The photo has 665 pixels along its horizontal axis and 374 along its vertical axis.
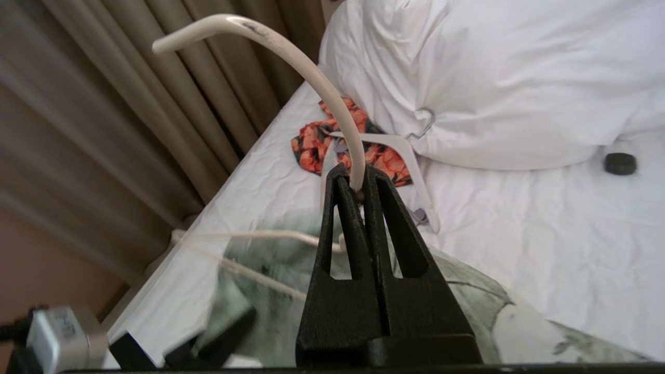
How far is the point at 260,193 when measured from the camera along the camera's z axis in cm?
99.8

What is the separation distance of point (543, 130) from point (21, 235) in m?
1.85

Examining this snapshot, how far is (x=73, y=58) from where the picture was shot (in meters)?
1.30

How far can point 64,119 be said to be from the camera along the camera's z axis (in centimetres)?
129.7

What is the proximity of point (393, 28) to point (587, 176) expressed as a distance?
0.59 m

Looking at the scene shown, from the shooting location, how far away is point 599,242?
0.68 metres

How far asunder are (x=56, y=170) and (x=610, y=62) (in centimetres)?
184.0

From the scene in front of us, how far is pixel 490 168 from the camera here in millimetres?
851

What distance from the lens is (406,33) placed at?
81.7 centimetres

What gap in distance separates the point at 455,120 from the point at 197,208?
155.7cm

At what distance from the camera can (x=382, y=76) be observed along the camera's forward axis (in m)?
0.92

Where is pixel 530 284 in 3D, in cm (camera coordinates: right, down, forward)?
(39.6, 19.5, 66.8)

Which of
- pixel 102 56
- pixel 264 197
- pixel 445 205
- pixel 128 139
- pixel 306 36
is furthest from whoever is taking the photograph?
pixel 306 36

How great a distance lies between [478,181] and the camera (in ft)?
2.79

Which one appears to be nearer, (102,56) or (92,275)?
(102,56)

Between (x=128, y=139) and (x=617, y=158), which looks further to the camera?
(x=128, y=139)

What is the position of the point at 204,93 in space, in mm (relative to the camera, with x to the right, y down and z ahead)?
(-628, -459, 1621)
